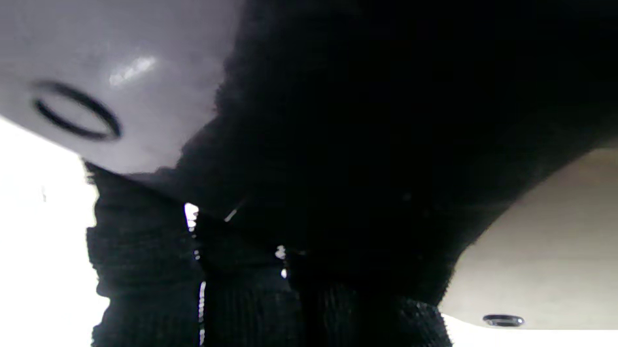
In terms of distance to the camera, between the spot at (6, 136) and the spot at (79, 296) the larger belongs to the spot at (79, 296).
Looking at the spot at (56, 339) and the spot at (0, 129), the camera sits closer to the spot at (0, 129).
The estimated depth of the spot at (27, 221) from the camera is 16.1 cm.
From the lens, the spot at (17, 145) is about 14.4 cm away.
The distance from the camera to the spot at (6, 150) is 14.1 cm.
